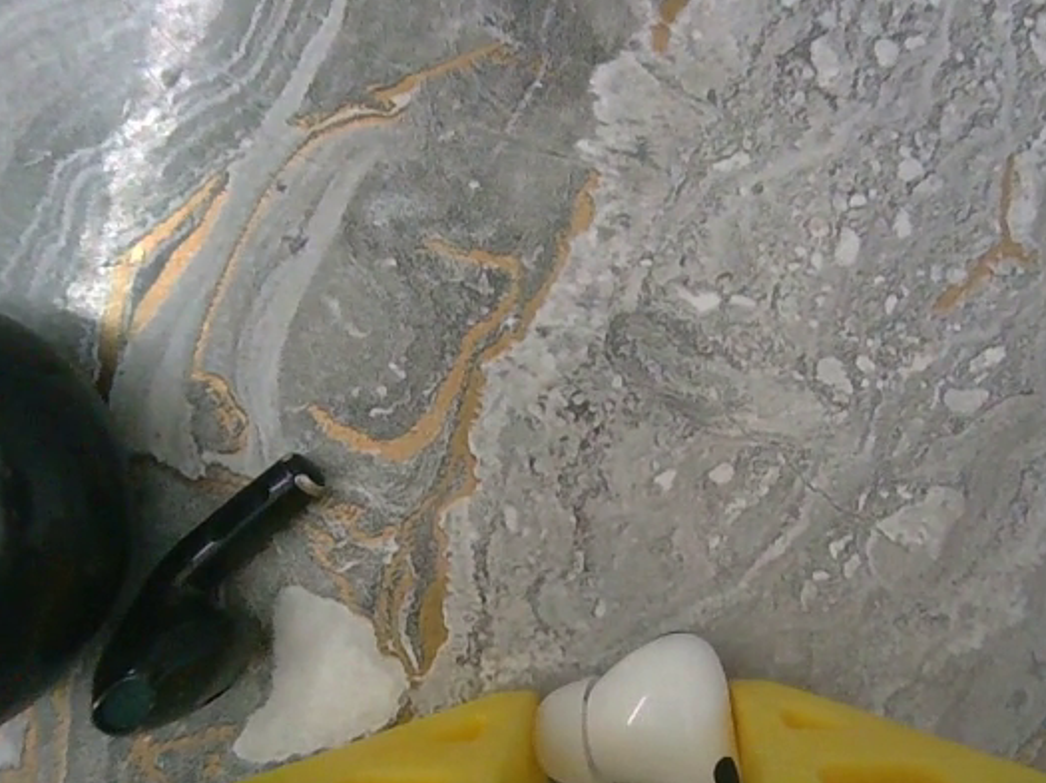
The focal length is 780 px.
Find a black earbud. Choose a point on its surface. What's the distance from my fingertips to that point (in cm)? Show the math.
Where the fingertips would meet: at (631, 721), depth ~ 9.3 cm
Black earbud: at (190, 616), depth ~ 8.4 cm
Ahead = object depth - fingertip depth = 8.4 - 9.3 = -0.9 cm
Right of the fingertips ~ -4.8 cm
Down from the fingertips ~ -1.5 cm
Straight-line distance = sqrt(ahead**2 + right**2 + down**2) = sqrt((-0.9)**2 + (-4.8)**2 + (-1.5)**2) = 5.1 cm
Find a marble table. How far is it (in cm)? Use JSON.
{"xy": [879, 307], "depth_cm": 9.6}
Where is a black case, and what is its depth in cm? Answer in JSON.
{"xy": [34, 526], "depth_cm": 7.5}
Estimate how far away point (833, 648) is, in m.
0.096
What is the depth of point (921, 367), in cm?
9.6
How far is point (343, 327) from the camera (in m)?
0.092
